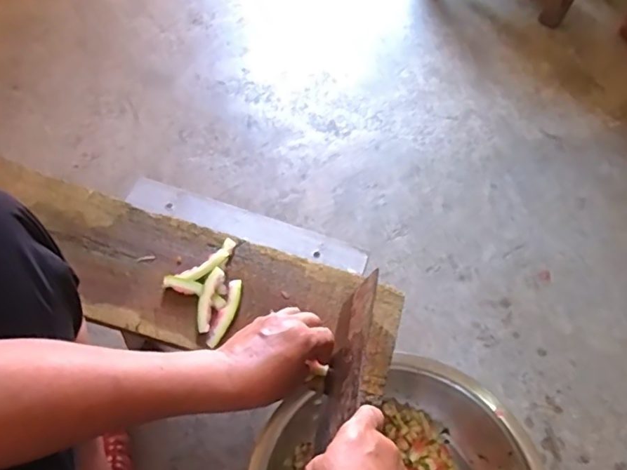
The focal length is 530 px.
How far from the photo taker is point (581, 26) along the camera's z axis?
129.4 cm

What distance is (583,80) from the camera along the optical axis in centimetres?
109.6

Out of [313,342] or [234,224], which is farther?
[234,224]

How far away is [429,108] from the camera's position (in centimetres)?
104.1

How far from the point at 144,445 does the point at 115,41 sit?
0.778 meters

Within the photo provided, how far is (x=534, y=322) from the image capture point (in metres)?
0.829

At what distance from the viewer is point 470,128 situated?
102.4cm

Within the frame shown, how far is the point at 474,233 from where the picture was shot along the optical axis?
0.905m

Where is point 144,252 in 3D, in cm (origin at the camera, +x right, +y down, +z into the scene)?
(-19.2, 2.0, 60.0)

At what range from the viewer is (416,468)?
2.232ft

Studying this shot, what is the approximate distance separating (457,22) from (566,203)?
1.602 feet

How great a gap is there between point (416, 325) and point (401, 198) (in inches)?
9.19

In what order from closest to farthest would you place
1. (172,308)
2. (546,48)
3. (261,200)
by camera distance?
(172,308)
(261,200)
(546,48)

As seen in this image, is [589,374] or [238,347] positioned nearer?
[238,347]

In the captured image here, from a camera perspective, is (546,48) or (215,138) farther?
(546,48)

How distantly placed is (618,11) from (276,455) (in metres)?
1.306

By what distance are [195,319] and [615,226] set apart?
29.77 inches

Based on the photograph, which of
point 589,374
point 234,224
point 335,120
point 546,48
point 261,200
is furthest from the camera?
point 546,48

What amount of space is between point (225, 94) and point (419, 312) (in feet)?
1.804

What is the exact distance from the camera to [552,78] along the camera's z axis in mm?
1101

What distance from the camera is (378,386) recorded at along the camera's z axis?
55.1 cm

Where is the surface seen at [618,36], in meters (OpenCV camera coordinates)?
(0.680, -0.443, 1.197)

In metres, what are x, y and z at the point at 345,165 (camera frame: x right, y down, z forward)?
(0.056, -0.124, 0.955)
